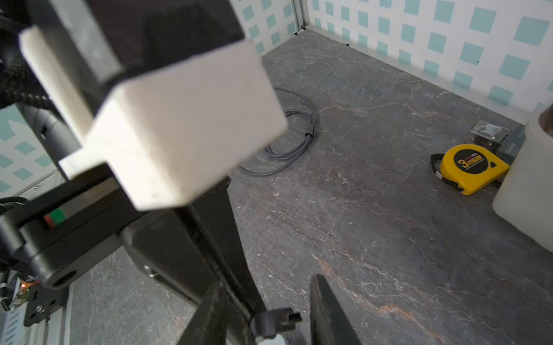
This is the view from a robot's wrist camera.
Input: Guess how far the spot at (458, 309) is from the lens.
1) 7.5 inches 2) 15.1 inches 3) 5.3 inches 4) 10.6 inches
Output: 4
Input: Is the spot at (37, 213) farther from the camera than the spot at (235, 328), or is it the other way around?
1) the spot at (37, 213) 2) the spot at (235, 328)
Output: 2
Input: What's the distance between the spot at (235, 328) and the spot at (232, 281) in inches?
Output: 0.7 inches
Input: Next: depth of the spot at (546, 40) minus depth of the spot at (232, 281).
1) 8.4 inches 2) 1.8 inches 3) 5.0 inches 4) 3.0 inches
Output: 1
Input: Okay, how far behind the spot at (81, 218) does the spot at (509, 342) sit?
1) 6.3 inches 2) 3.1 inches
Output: 1
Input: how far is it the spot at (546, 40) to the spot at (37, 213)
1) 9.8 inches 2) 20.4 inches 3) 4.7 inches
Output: 2
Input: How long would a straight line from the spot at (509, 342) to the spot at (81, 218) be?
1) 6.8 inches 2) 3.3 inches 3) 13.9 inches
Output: 3
